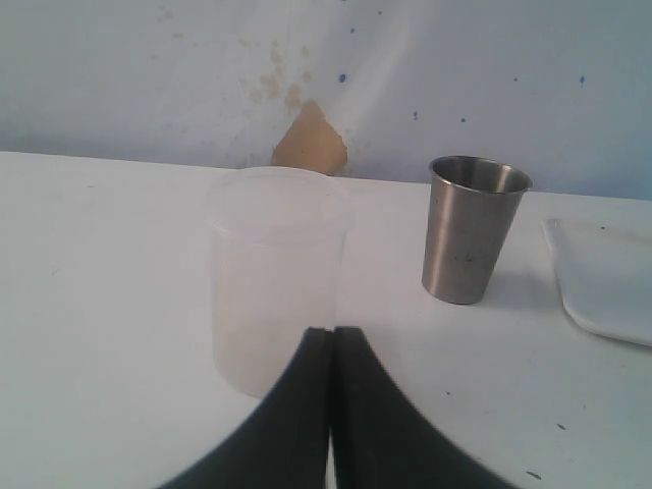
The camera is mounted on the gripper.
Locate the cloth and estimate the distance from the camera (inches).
not in frame
How far back from the lens is the frosted cup?
11.5 inches
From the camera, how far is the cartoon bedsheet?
no cartoon bedsheet visible
